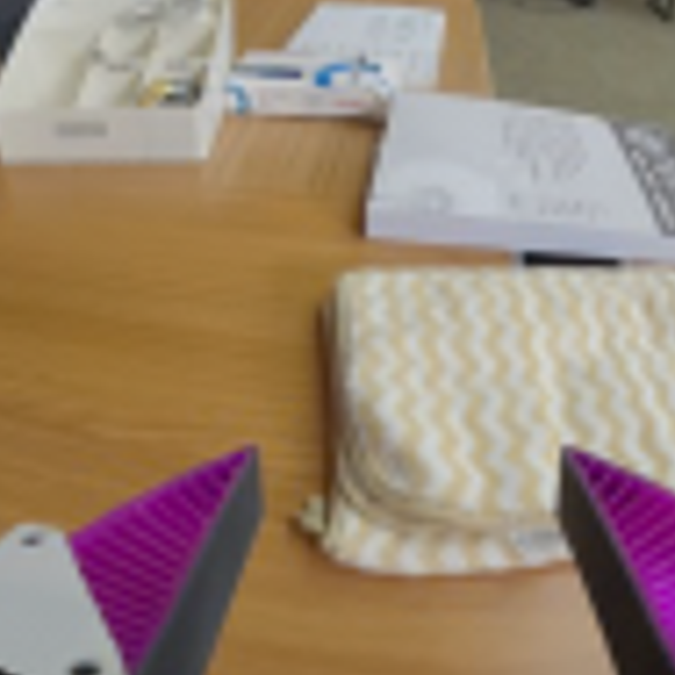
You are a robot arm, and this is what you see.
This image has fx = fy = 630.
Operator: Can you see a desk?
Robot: yep
